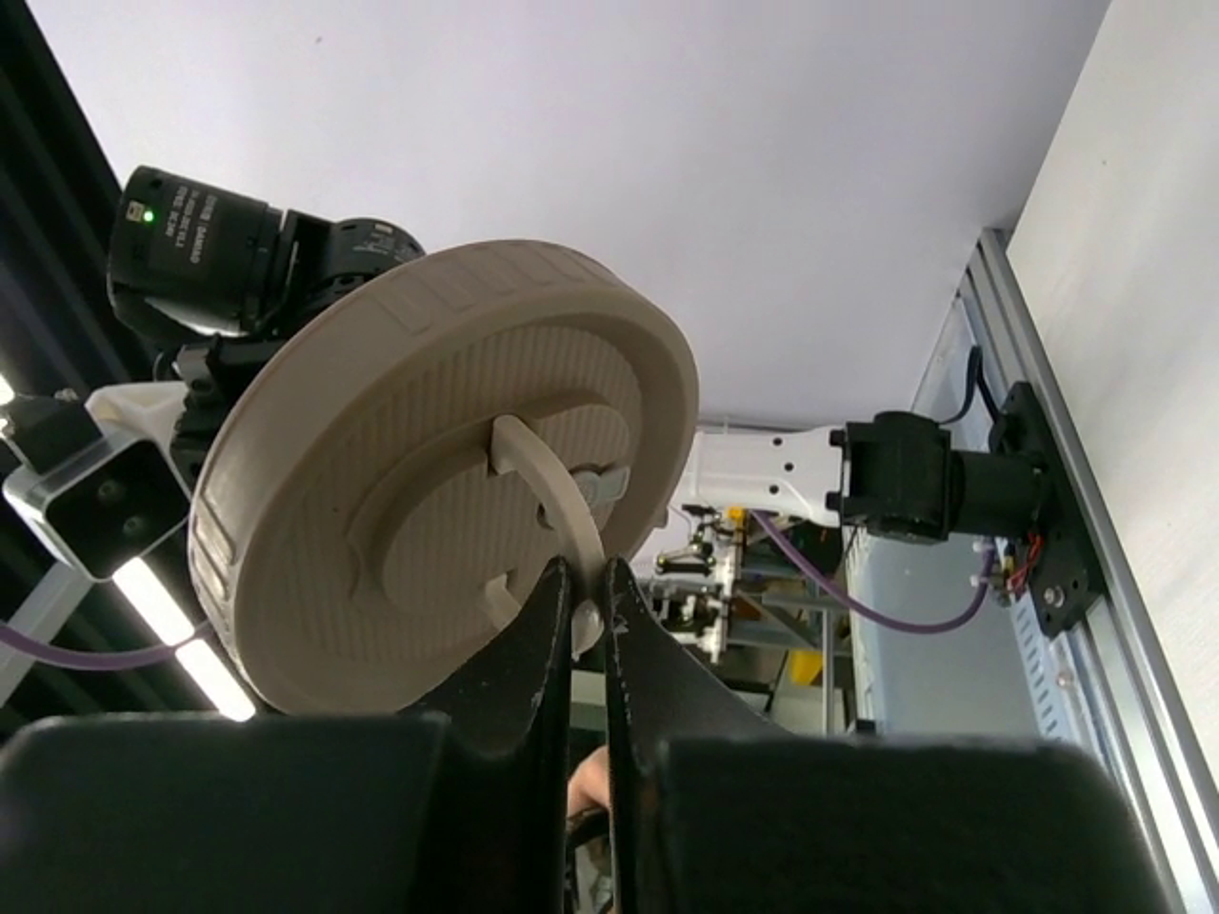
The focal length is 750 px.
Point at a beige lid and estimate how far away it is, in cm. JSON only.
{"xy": [357, 524], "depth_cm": 14.0}
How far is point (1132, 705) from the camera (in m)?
0.41
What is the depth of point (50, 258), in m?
2.36
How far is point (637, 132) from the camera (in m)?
0.70
